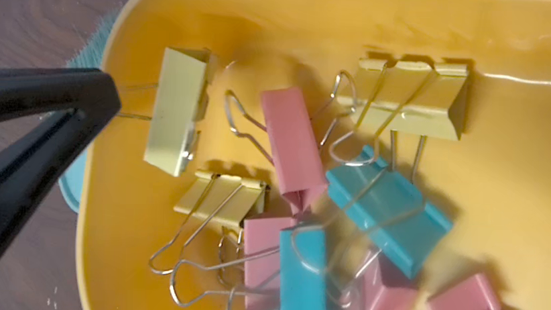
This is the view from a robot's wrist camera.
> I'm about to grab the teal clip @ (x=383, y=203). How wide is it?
28 millimeters
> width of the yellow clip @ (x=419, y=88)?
30 millimeters
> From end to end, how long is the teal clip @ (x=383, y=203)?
50 millimeters
